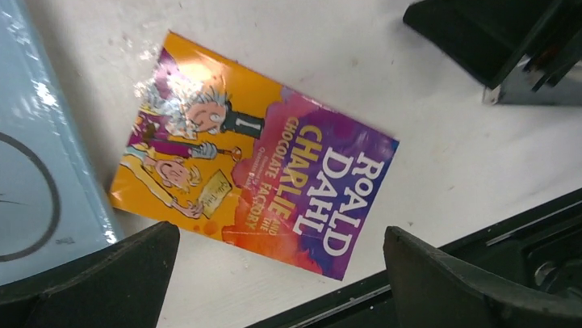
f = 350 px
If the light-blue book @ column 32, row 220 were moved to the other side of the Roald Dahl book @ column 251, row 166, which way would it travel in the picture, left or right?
right
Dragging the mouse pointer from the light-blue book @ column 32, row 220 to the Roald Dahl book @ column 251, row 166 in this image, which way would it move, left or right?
right
